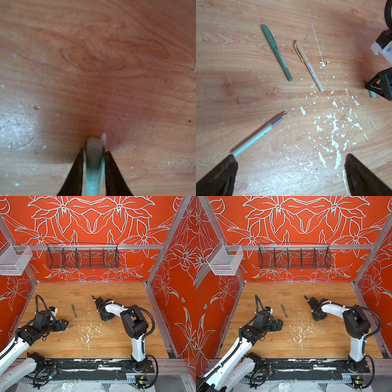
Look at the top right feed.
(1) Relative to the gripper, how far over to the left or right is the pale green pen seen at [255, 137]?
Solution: 6.2 cm left.
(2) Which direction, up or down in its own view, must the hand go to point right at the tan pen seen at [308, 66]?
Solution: Up.
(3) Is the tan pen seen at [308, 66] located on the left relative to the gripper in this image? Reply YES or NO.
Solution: NO.
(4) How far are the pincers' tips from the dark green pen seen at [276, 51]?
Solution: 22.6 cm.
